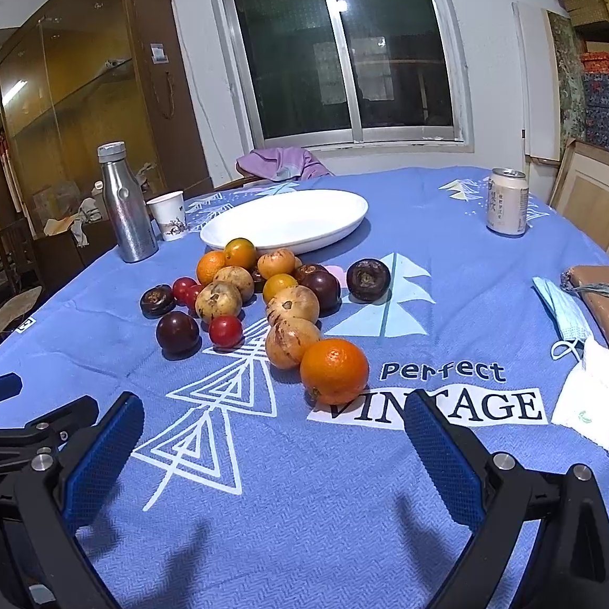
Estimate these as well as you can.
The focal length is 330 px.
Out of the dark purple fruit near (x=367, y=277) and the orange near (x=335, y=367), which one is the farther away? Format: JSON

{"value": "dark purple fruit"}

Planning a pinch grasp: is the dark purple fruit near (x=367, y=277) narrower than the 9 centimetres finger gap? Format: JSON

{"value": true}

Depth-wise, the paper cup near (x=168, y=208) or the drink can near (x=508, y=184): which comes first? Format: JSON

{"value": "drink can"}

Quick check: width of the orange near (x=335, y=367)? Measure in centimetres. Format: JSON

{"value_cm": 4.3}

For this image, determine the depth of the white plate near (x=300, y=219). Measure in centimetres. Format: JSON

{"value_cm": 52.7}

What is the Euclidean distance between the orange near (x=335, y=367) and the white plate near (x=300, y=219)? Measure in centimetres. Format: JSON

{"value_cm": 37.5}

